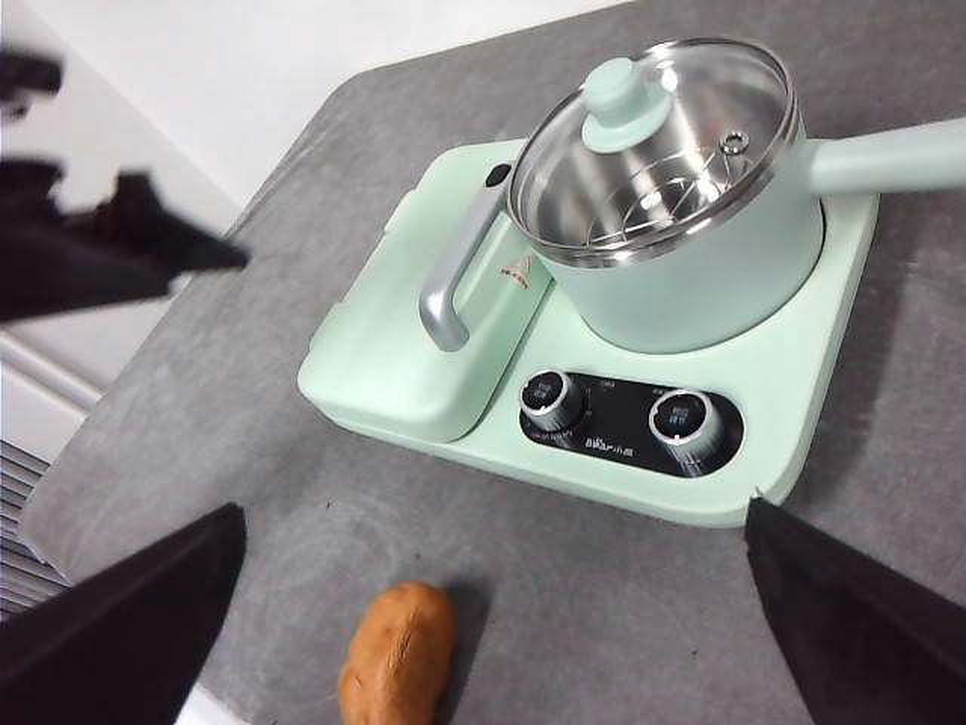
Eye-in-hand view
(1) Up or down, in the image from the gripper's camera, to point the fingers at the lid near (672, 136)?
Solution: up
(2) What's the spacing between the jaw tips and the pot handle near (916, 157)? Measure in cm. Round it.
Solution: 29 centimeters
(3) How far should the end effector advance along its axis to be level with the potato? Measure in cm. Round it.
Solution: 18 centimeters
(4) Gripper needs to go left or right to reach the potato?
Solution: left
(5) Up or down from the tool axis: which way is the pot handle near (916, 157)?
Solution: up
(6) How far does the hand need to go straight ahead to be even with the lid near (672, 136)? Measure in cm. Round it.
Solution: 27 centimeters
